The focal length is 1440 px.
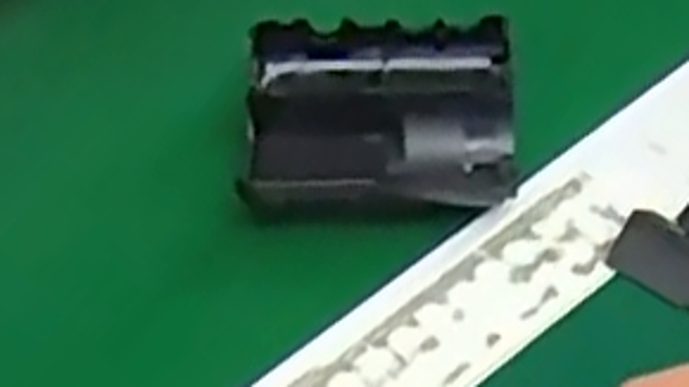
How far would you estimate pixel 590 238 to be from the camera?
407 millimetres

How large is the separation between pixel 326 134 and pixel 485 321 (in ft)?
0.249

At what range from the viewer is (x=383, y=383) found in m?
0.379

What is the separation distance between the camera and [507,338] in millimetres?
387

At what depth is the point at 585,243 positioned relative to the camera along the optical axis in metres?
0.406

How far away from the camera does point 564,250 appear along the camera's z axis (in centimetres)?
40.5

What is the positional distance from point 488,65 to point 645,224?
0.236 feet

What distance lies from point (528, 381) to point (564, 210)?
0.196 ft

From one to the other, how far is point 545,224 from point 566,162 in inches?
0.83

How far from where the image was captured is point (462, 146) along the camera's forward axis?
418 mm

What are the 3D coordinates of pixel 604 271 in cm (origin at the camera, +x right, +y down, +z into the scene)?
(7.2, 2.2, 39.8)

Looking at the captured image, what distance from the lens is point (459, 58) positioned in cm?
43.7

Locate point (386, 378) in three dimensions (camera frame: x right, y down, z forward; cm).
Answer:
(1.1, 4.9, 38.0)

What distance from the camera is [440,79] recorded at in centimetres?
45.0

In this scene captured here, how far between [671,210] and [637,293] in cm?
3.5

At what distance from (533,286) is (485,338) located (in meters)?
0.022

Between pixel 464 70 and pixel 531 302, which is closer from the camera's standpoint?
pixel 531 302

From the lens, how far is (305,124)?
0.425m

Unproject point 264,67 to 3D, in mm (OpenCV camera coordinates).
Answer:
(-24, -38, 439)
